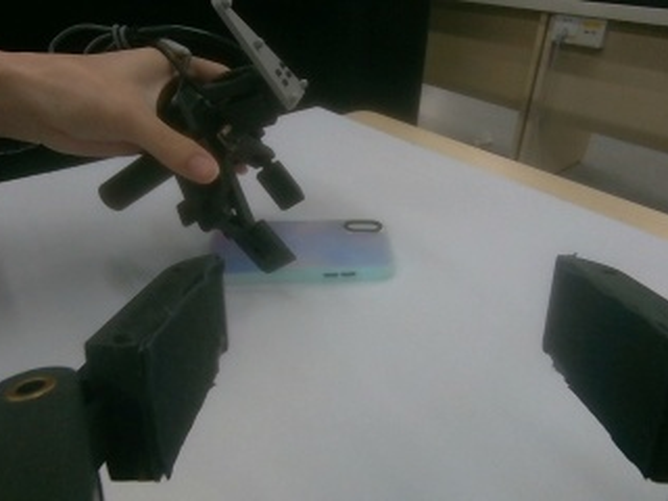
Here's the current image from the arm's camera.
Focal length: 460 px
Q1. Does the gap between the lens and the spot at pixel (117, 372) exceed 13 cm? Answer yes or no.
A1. no

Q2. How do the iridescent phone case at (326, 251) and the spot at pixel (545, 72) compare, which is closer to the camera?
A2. iridescent phone case at (326, 251)

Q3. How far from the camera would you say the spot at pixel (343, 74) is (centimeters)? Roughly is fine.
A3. 158

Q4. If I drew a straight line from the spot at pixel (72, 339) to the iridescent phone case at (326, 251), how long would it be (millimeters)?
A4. 188

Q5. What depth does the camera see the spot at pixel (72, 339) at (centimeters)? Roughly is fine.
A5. 29

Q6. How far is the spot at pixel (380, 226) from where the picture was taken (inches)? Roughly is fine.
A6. 16

